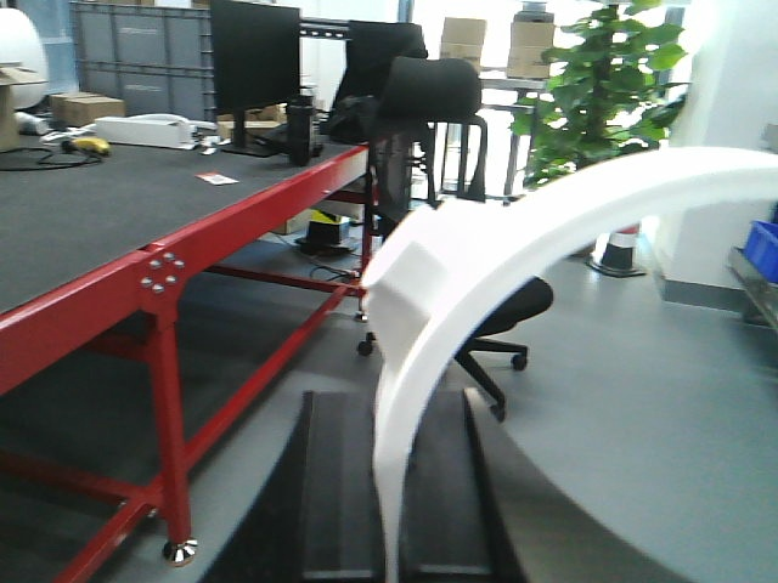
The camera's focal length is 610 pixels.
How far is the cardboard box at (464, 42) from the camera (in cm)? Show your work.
Physical span ≈ 22.6 cm
Edges: (441, 38), (482, 45)
Apparent span = √((482 − 441)² + (45 − 38)²) = 42 px
Depth = focal length × physical span / apparent span = 610 × 22.6 / 42 = 328.2 cm
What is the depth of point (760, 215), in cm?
256.5
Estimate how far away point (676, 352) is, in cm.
239.3
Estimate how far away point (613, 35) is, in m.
3.029
